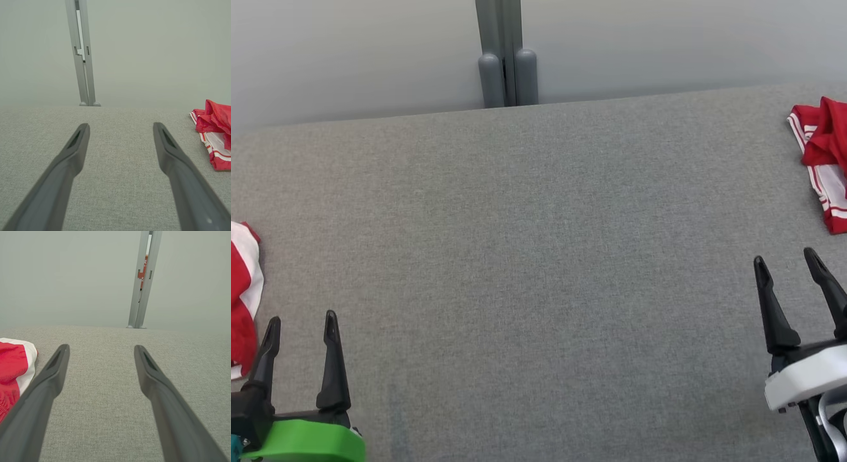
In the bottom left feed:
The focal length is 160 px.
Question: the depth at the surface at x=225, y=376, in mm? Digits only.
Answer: 310

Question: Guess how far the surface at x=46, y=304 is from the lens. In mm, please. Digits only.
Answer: 696

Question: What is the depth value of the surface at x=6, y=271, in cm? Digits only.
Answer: 59.9

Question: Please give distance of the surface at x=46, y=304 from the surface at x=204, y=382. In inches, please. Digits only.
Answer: 26.8

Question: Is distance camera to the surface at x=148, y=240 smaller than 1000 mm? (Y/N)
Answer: Y

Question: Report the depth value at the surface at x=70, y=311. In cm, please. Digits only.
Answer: 72.9

